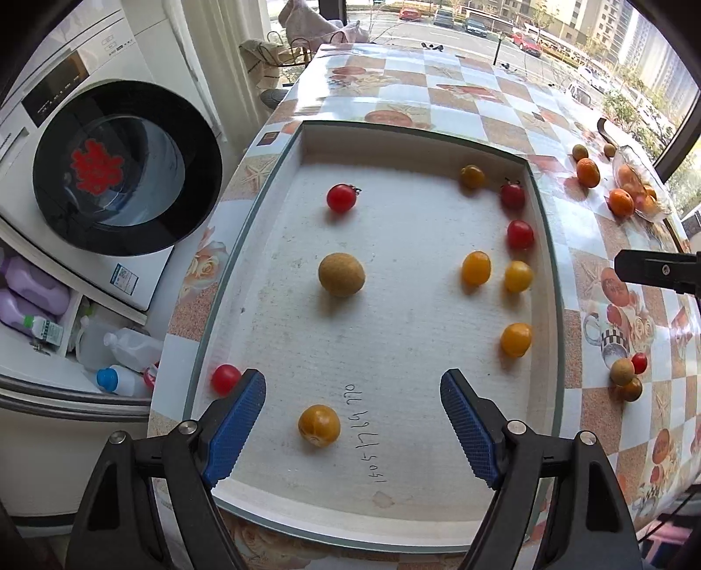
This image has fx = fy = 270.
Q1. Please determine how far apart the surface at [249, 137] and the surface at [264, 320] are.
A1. 112.3 centimeters

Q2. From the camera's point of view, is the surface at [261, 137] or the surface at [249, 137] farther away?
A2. the surface at [249, 137]

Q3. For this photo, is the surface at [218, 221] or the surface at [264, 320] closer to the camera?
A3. the surface at [264, 320]

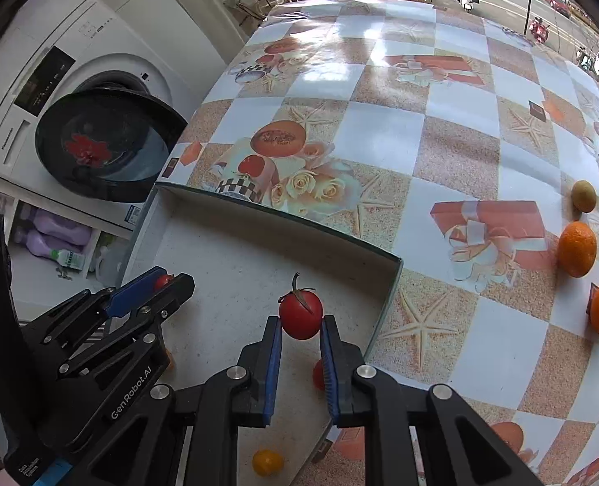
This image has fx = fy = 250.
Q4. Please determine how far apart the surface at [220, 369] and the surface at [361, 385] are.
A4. 13.3 centimeters

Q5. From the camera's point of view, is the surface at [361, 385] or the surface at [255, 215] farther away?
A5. the surface at [255, 215]

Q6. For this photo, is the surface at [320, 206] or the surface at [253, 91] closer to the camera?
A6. the surface at [320, 206]

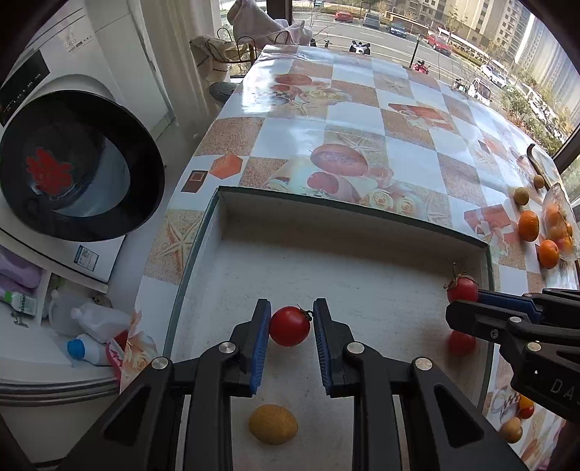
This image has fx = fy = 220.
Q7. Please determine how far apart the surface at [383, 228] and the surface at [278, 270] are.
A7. 7.8 centimeters

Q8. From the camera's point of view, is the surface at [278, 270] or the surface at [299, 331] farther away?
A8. the surface at [278, 270]

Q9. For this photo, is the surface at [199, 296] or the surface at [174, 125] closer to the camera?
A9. the surface at [199, 296]

